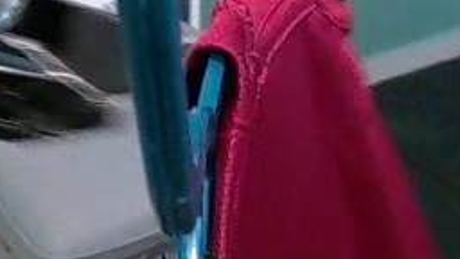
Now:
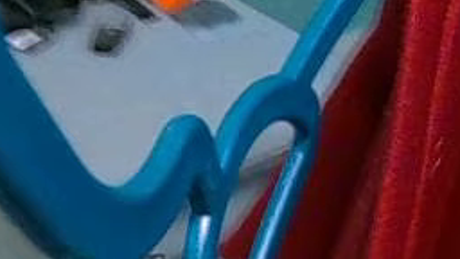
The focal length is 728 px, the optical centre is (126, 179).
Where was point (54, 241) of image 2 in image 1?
moved
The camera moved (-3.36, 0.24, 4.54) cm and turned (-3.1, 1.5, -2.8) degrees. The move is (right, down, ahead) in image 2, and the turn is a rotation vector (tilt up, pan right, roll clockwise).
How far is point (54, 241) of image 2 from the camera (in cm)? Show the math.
In image 1: it moved, so can't triangulate
Depth ≈ 6.7 cm
